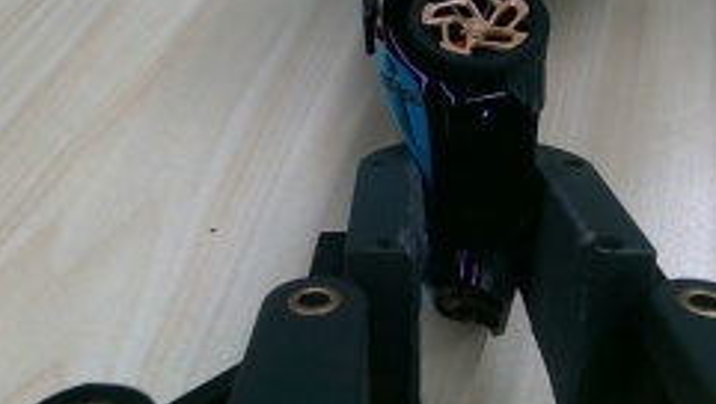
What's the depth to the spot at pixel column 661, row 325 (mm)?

65 millimetres

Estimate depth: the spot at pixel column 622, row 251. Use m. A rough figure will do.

0.07 metres

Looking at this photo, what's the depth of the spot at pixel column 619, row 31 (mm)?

178 millimetres

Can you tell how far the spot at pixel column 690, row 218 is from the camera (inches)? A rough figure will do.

6 inches

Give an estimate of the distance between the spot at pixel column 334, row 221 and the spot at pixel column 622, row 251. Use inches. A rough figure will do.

4 inches

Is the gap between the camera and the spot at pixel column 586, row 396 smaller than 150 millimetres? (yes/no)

Yes

